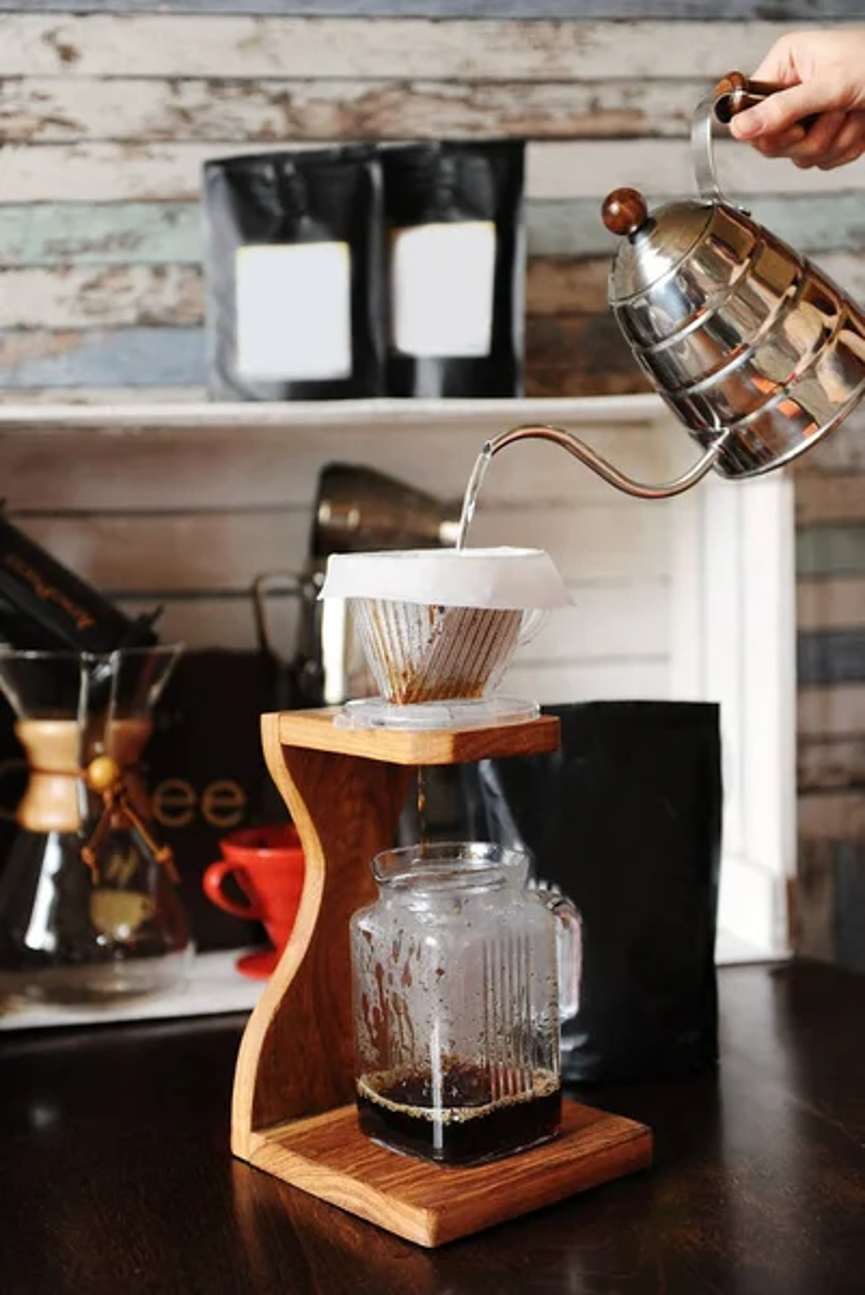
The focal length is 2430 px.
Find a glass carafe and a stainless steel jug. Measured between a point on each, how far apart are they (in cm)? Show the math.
Glass carafe: at (460, 1002), depth ≈ 117.0 cm
Stainless steel jug: at (346, 529), depth ≈ 162.5 cm
Offset in the image plane ≈ 26.0 cm
Depth offset = 162.5 − 117.0 = 45.5 cm
Straight-line distance = √(offset in the image plane² + depth offset²) = √(26.0² + 45.5²) = 52.4 cm
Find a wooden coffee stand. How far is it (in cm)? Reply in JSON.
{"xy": [318, 1004], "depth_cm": 123.9}
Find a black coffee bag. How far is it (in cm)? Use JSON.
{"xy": [626, 875], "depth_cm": 132.9}
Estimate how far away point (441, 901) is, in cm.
118.4
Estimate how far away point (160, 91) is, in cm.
167.5
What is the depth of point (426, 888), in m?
1.190
